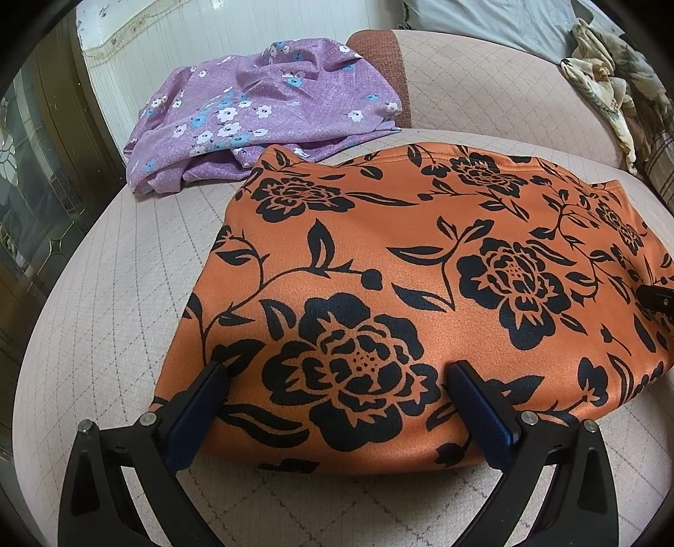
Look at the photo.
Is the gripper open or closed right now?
The gripper is open, with its two fingers spread wide apart.
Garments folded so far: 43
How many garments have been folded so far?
43 garments
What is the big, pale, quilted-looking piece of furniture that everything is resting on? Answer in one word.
Sofa
Is the pale sofa seat near (127, 274) more in the foreground than point (172, 115)? Format: JSON
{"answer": true}
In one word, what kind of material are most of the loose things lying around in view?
Fabric
